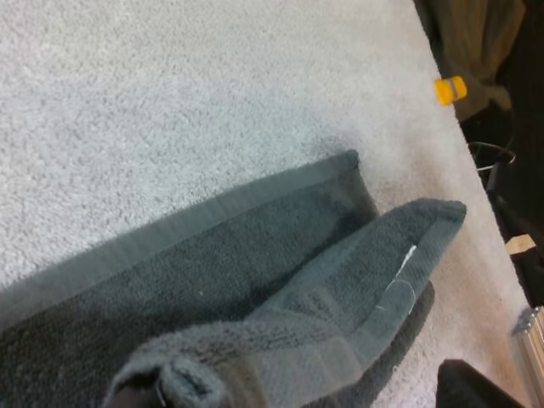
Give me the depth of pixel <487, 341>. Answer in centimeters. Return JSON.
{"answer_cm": 43.1}
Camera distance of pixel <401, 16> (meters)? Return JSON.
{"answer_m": 0.491}
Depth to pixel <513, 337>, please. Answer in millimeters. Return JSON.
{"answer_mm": 482}
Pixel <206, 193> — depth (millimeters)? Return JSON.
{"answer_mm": 232}
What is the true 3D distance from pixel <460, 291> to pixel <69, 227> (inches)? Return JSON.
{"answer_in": 12.9}
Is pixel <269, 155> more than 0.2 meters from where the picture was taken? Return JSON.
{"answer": true}
